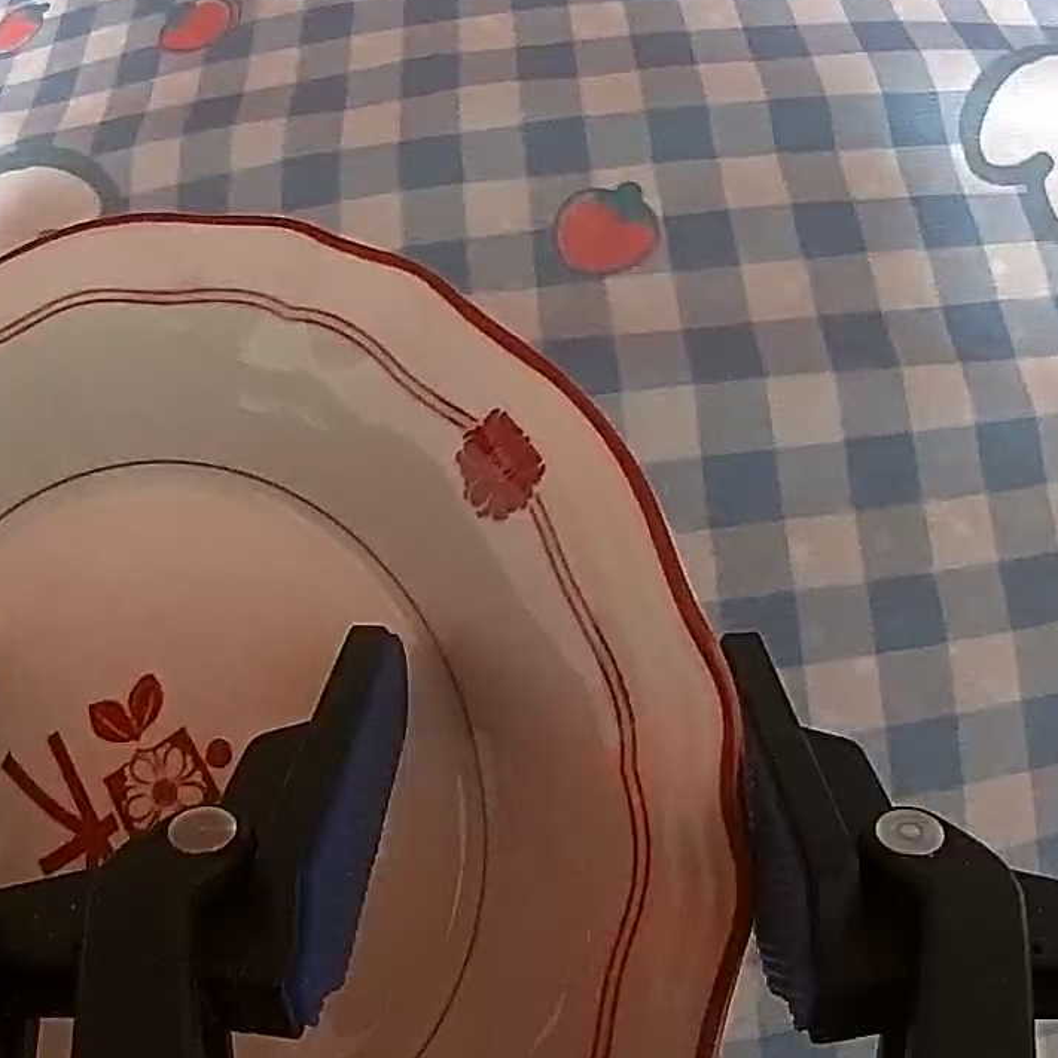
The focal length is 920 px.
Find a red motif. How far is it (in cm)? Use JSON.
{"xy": [503, 463], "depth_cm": 11.4}
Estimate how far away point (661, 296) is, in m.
0.193
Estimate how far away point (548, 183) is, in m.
0.205
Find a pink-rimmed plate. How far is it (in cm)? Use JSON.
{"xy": [149, 457], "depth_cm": 14.0}
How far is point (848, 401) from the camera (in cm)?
18.2
